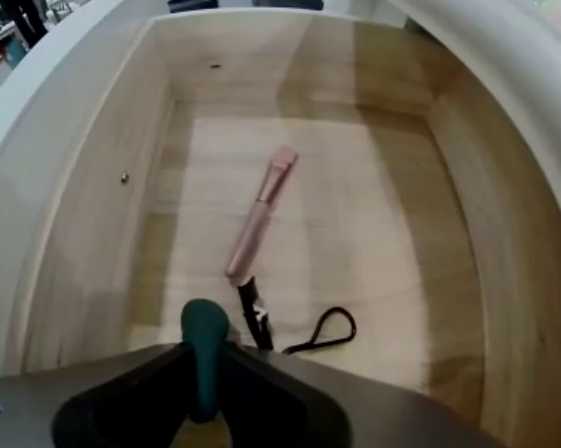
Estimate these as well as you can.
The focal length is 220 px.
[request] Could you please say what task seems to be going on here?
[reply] The gripper seems to be putting a dark green item into a wooden drawer or taking it out.
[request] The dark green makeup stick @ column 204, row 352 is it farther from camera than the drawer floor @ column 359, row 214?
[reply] No.
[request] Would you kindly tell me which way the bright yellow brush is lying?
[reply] The brush is pink, lying diagonally.
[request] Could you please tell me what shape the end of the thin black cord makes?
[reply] A rounded loop
